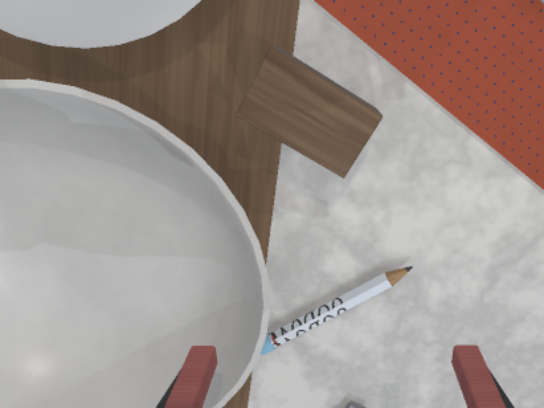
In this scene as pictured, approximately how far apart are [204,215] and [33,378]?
0.13 metres

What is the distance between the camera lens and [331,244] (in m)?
0.23

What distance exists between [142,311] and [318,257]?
4.03 inches

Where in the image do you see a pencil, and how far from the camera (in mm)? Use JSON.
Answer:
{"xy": [332, 309], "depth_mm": 229}

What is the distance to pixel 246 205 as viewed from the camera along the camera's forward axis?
223mm

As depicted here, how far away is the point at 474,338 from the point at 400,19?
86.8cm

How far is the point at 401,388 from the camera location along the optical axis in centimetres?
25.2

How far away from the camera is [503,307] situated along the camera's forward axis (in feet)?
0.74

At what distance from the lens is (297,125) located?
6.96 inches

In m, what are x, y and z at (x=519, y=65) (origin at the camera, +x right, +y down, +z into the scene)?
(0.573, -0.322, 0.921)

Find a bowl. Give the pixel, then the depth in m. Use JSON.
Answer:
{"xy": [70, 261], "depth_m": 0.243}

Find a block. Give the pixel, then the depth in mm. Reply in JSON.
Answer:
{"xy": [309, 111], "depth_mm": 174}

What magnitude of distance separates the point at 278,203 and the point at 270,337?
0.08 metres

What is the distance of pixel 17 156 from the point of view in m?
0.21

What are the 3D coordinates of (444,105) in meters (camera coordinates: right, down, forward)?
(0.412, -0.236, 0.975)

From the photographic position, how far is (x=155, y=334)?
0.25 meters

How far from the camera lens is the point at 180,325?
0.793 feet
